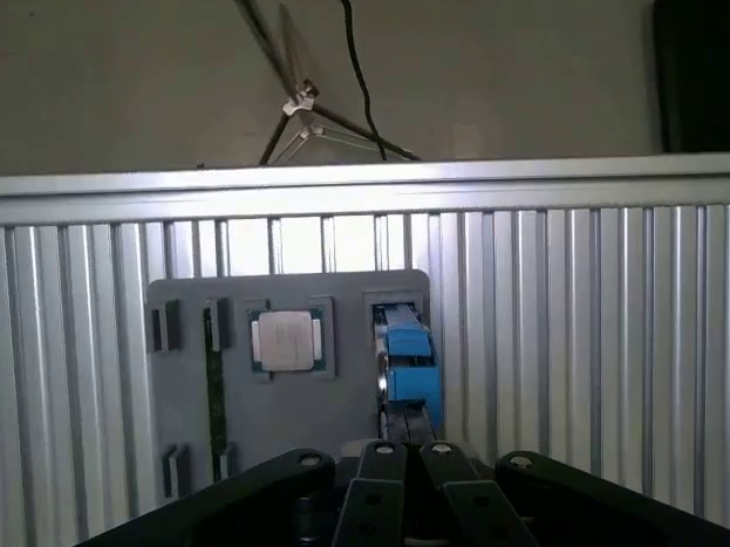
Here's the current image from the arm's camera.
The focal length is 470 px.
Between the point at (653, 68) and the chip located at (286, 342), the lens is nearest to the chip located at (286, 342).
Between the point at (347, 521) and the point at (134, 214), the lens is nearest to the point at (347, 521).
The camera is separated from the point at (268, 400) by 33.7 cm.
